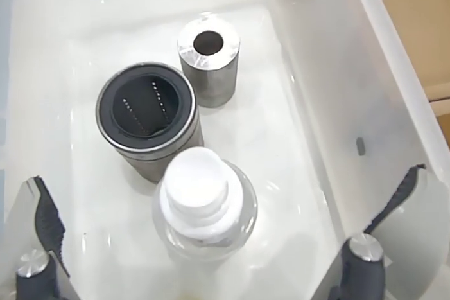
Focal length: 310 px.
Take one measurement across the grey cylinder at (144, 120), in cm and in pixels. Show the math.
Physical size ≈ 4.8 cm
Edge pixels: (113, 146), (189, 84)
Apparent size = √((189 - 113)² + (146 - 84)²) = 98 px
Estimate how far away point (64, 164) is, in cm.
21.4
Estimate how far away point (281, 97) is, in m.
0.228
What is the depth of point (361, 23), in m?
0.137
